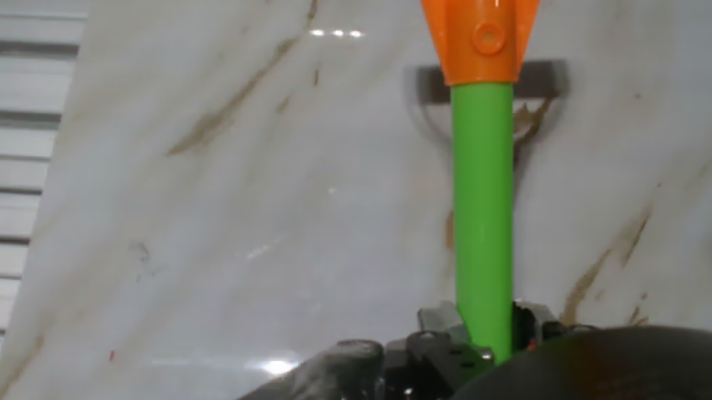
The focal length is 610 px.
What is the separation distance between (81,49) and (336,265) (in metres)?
0.20

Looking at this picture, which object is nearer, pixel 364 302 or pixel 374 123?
pixel 364 302

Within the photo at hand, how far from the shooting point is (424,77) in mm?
340

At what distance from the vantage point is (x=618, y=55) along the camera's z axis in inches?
13.28

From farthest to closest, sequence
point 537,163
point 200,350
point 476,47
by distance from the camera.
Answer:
point 537,163
point 200,350
point 476,47

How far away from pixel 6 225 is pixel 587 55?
1.068ft

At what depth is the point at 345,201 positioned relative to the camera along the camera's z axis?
319mm

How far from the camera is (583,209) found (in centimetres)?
31.1

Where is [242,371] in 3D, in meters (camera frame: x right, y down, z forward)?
(-0.054, 0.081, 0.294)

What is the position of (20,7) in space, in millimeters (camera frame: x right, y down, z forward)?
(-200, -115, 370)

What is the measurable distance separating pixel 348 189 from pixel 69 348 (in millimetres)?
156

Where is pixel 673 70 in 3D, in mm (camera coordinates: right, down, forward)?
(176, -72, 332)

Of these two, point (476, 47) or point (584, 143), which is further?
point (584, 143)

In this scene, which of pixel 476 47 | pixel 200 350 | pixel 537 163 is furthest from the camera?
pixel 537 163

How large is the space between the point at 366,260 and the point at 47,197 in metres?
0.17

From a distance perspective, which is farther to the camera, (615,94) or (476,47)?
(615,94)

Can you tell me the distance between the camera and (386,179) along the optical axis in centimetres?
32.1

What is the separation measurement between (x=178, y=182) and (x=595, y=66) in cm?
23.7

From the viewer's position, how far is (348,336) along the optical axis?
29.7cm

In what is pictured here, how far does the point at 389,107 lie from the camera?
13.19 inches

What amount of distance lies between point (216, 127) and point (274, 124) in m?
0.03

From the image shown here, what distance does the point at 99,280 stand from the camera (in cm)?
31.2

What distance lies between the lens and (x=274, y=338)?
0.979 feet
